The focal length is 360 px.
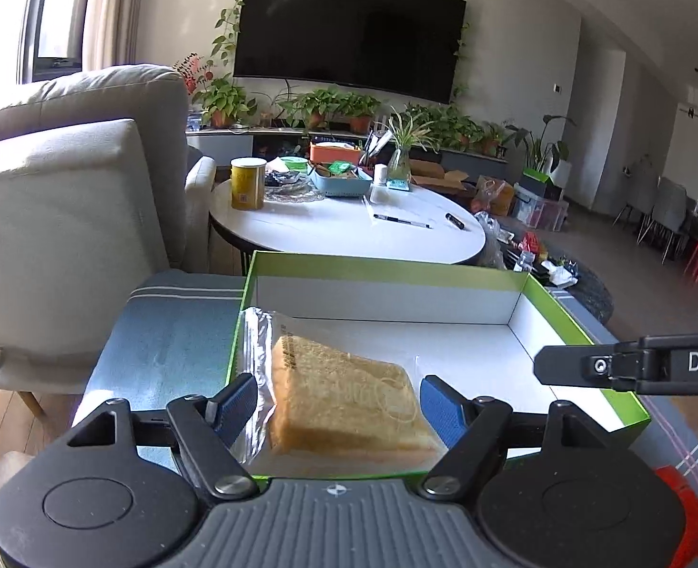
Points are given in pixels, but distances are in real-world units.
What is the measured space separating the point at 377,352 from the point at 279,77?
2292 millimetres

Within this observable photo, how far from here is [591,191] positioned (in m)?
3.454

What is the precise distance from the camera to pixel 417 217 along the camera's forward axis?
942 millimetres

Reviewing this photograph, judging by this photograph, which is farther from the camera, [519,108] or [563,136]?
[563,136]

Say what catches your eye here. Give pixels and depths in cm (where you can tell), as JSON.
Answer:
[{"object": "green-rimmed white box", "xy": [383, 270], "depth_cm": 30.3}, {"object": "clear plastic bag", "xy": [347, 402]}, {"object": "grey sofa", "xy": [59, 191], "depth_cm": 25.7}, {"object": "yellow can", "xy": [247, 182], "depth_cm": 78.8}, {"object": "round white table", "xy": [347, 227], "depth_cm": 80.6}]

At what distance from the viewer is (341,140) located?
7.211ft

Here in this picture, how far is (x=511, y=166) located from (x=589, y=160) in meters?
1.669

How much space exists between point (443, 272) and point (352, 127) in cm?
220.1

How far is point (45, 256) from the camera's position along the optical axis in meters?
0.314

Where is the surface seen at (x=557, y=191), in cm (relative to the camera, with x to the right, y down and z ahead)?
(163.9, -73.5, 239.8)

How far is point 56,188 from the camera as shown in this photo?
0.825 feet

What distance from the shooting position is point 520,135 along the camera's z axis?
8.524 feet

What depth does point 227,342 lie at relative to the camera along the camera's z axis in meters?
0.290

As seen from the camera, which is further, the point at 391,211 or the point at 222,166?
the point at 222,166

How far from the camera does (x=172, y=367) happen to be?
25.2 centimetres

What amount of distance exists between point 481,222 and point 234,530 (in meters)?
1.184

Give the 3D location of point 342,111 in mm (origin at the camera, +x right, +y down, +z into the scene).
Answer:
(-36, -1140, 2178)

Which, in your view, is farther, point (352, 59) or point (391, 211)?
point (352, 59)
